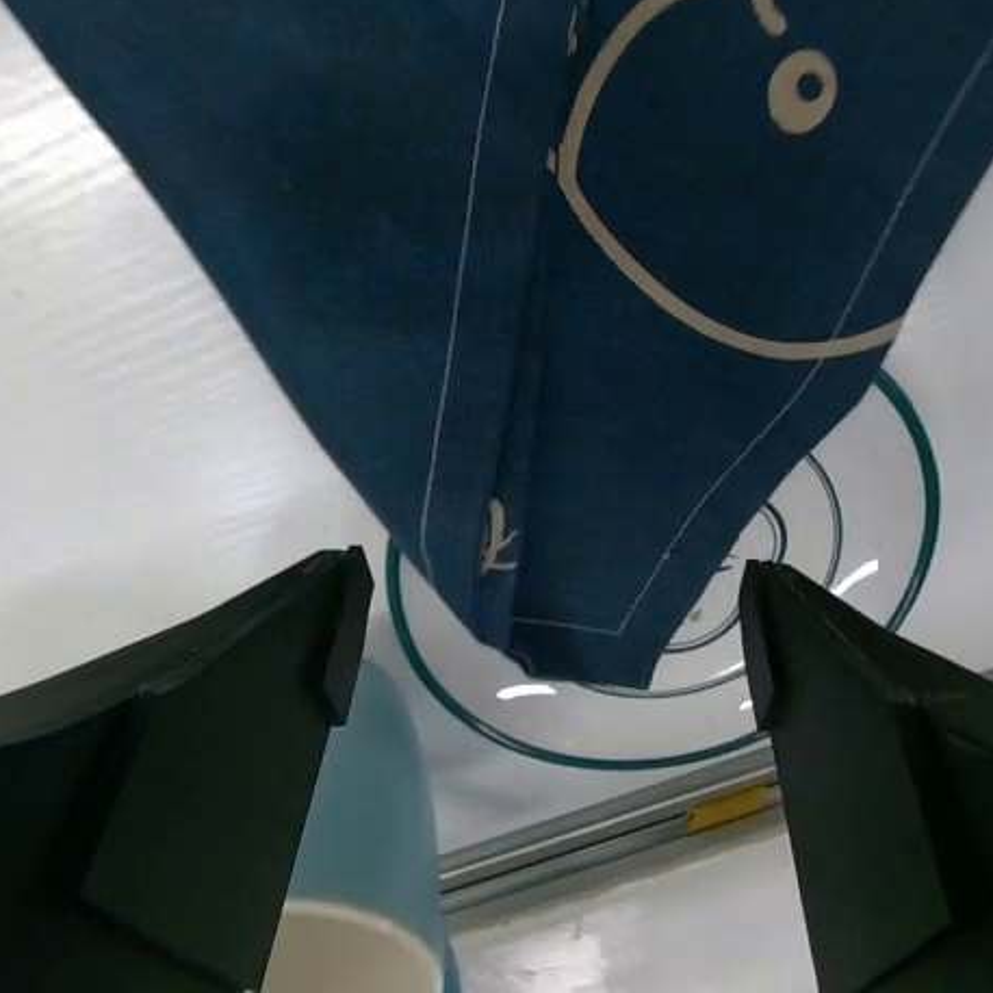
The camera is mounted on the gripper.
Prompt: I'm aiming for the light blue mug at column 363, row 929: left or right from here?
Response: left

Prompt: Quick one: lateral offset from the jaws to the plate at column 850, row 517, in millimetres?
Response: 97 millimetres right

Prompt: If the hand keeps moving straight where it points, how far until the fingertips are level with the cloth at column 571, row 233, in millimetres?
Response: 111 millimetres

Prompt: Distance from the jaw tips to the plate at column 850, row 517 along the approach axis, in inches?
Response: 3.7 inches

